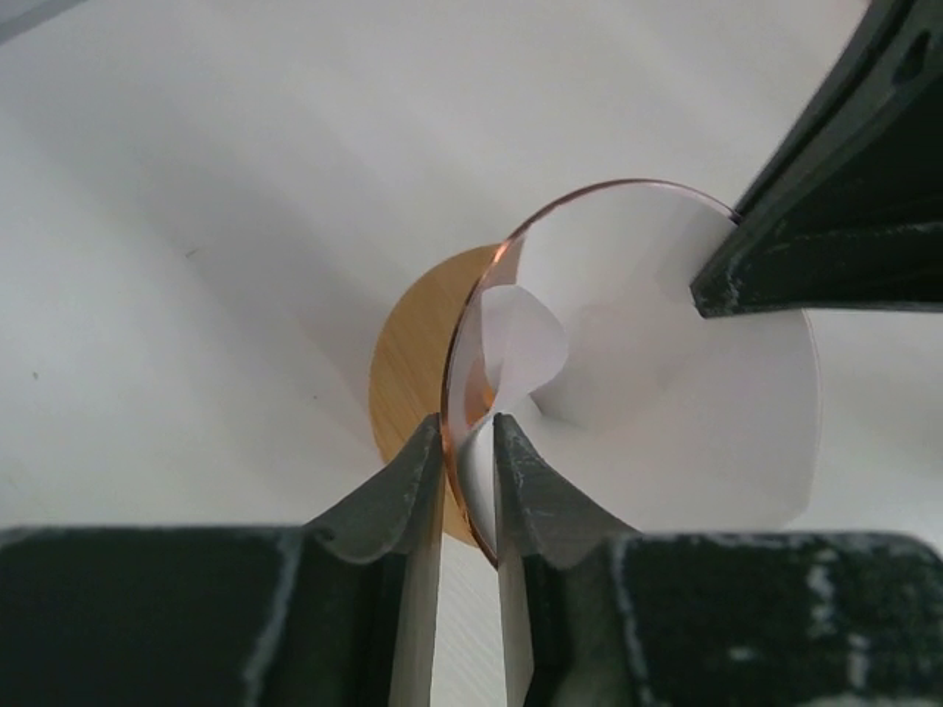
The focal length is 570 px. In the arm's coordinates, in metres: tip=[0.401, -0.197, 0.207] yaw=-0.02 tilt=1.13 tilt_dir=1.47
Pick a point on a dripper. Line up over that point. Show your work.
Dripper: pixel (467, 332)
Going straight down, the gripper lands at: (413, 469)
Gap right in the picture ≈ -0.001 m
Gap up in the picture ≈ 0.023 m
Picture right, in the arm's axes = (cos(yaw), sin(yaw)) = (cos(-0.02), sin(-0.02)) = (1.000, -0.020)
Picture up, in the arm's axes = (-sin(yaw), cos(yaw)) = (0.020, 1.000)
Move = gap right * picture right + gap up * picture up = -0.001 * (1.000, -0.020) + 0.023 * (0.020, 1.000) = (-0.001, 0.023) m
Target = tip + move = (0.401, -0.197) + (-0.001, 0.023) = (0.400, -0.174) m
Distance to move = sqrt((-0.001)^2 + 0.023^2) = 0.023 m
Lined up before moving (within 0.02 m)? 0.023 >= 0.02, so no
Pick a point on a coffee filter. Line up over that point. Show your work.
Coffee filter: pixel (663, 399)
Going straight down, the gripper lands at: (413, 469)
Gap right in the picture ≈ 0.067 m
Gap up in the picture ≈ 0.012 m
Picture right, in the arm's axes = (cos(yaw), sin(yaw)) = (cos(-0.02), sin(-0.02)) = (1.000, -0.020)
Picture up, in the arm's axes = (-sin(yaw), cos(yaw)) = (0.020, 1.000)
Move = gap right * picture right + gap up * picture up = 0.067 * (1.000, -0.020) + 0.012 * (0.020, 1.000) = (0.067, 0.011) m
Target = tip + move = (0.401, -0.197) + (0.067, 0.011) = (0.468, -0.186) m
Distance to move = sqrt(0.067^2 + 0.011^2) = 0.068 m
Lined up before moving (within 0.02 m)? 0.068 >= 0.02, so no
